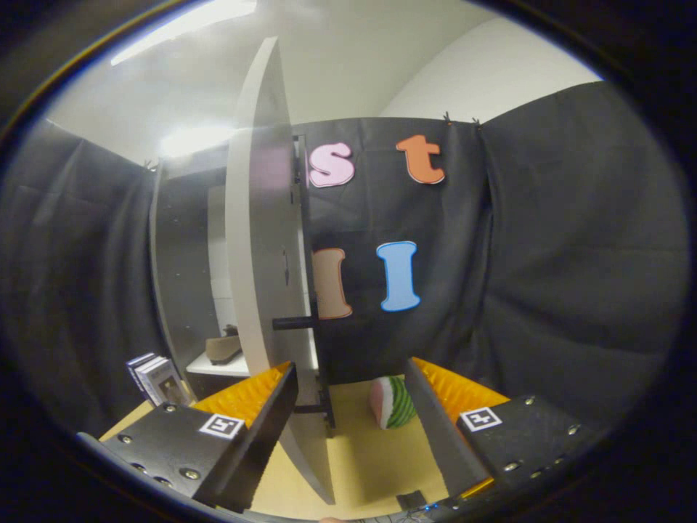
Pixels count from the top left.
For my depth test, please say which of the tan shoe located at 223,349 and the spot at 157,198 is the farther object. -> The tan shoe located at 223,349
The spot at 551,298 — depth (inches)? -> About 20.0 inches
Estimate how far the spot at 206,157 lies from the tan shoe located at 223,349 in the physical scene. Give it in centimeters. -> About 53.5 centimeters
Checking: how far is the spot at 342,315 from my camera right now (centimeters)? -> About 90.8 centimeters
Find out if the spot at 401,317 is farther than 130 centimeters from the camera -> No
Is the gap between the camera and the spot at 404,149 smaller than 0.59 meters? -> No
